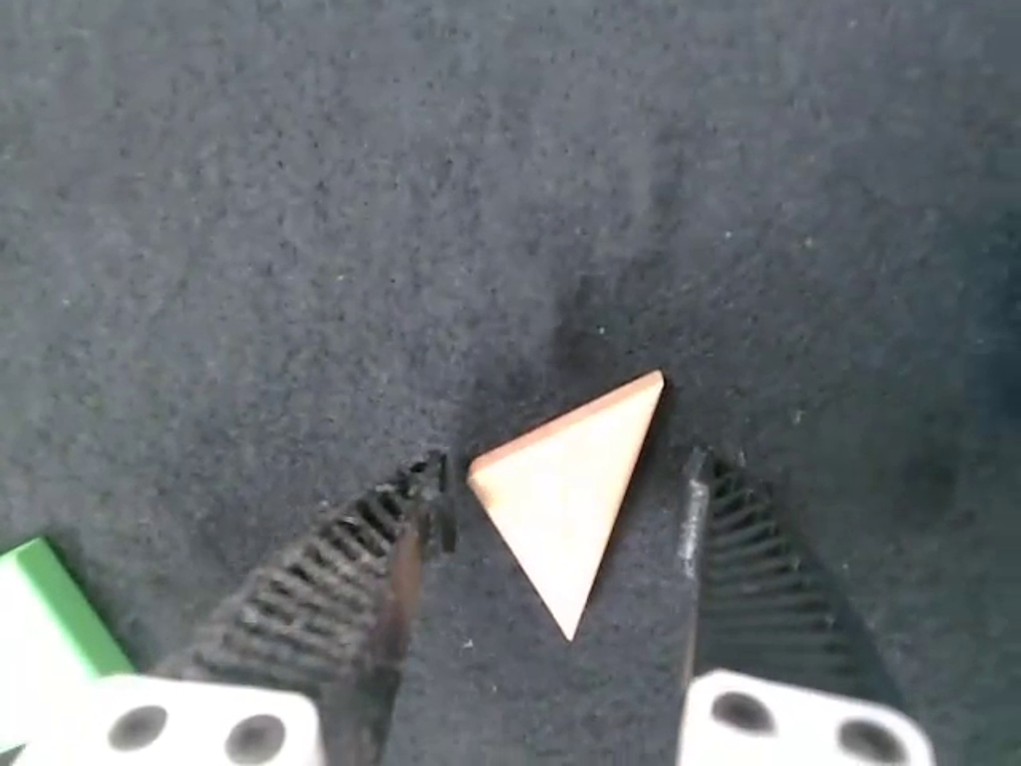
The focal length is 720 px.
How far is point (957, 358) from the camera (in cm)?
11.4
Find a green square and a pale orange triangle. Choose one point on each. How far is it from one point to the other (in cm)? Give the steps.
Green square: pixel (40, 640), depth ≈ 14.1 cm
Pale orange triangle: pixel (568, 479), depth ≈ 12.3 cm
Offset in the image plane ≈ 10.7 cm
Depth offset = 14.1 − 12.3 = 1.8 cm
Distance = √(offset in the image plane² + depth offset²) = √(10.7² + 1.8²) = 10.9 cm
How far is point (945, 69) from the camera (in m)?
0.10
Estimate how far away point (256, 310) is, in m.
0.12
